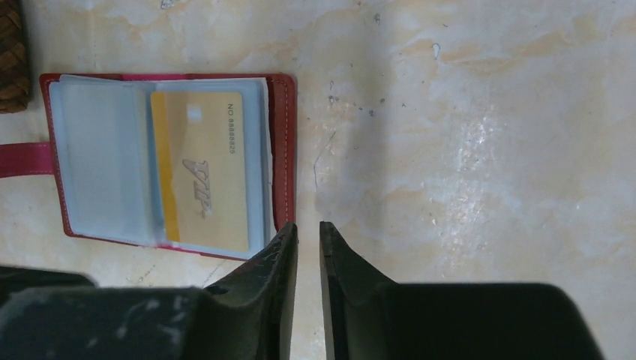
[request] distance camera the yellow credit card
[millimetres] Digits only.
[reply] 168
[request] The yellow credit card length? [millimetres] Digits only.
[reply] 85
